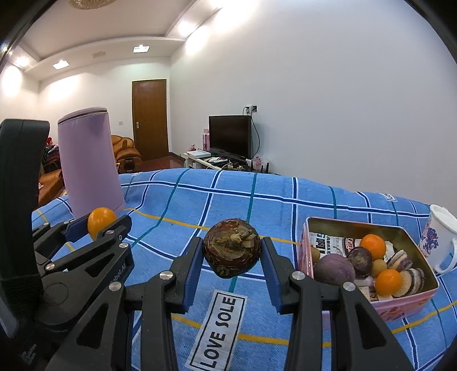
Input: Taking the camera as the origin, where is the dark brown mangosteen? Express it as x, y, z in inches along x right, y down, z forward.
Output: (0.1, 1.3, 4.1)
